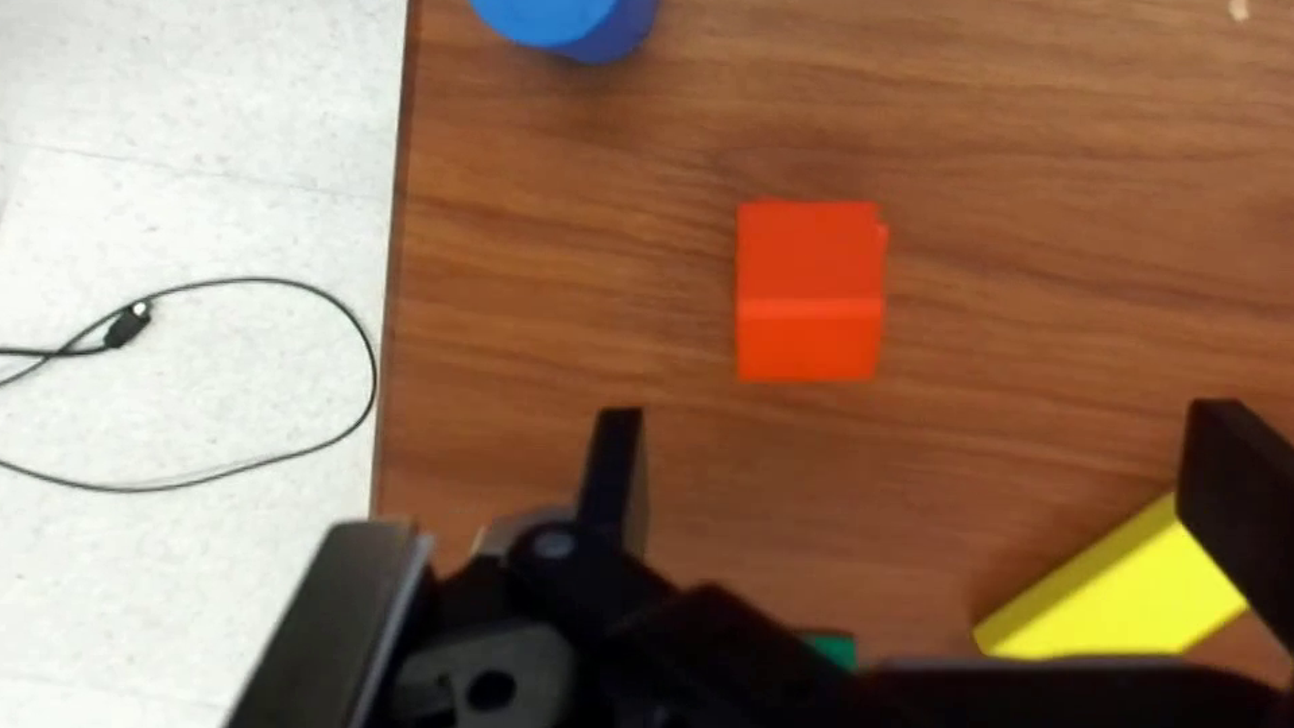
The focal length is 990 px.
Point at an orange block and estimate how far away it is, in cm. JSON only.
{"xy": [813, 244], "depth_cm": 21.9}
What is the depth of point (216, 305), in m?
1.037
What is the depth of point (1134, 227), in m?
0.248
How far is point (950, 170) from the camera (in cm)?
24.6
